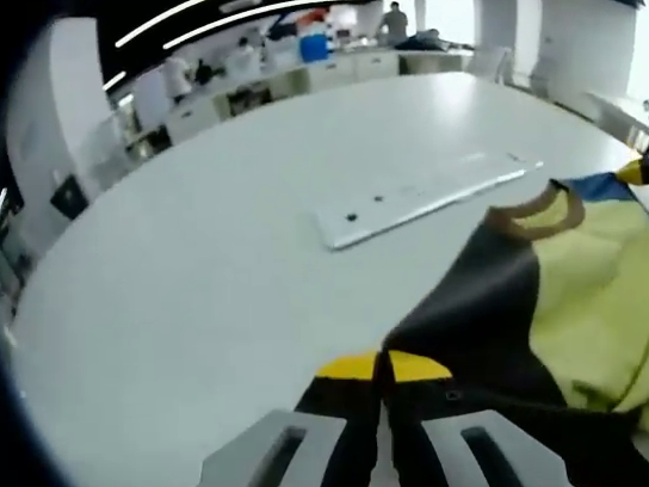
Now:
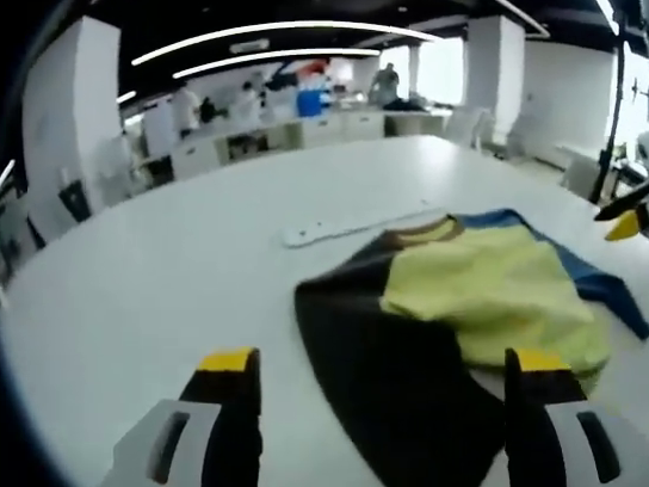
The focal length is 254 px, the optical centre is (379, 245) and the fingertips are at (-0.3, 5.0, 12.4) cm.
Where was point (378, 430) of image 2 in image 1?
out of view
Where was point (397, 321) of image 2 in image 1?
[588, 416]
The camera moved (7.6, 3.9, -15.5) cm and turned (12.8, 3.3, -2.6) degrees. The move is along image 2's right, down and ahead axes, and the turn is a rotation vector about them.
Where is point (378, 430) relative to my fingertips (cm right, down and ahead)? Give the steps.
Same point in image 1: out of view, so can't triangulate
Estimated depth: about 14.5 cm
Right of the camera: about -0.1 cm
Down from the camera: about 13.1 cm
From the fingertips = (right, down, depth) - fingertips = (-0.1, 13.1, 14.5) - (-0.3, 5.0, 12.4) = (0.2, 8.1, 2.1) cm
Between the fingers? no
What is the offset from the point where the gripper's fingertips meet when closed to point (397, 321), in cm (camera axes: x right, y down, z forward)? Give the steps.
Same point in image 1: (588, 416)
Lens distortion: too large to triangulate
Estimated depth: about 20.2 cm
Right of the camera: about 1.5 cm
Down from the camera: about 6.2 cm
From the fingertips = (right, down, depth) - fingertips = (1.5, 6.2, 20.2) - (-0.3, 5.0, 12.4) = (1.8, 1.2, 7.8) cm
Between the fingers? no
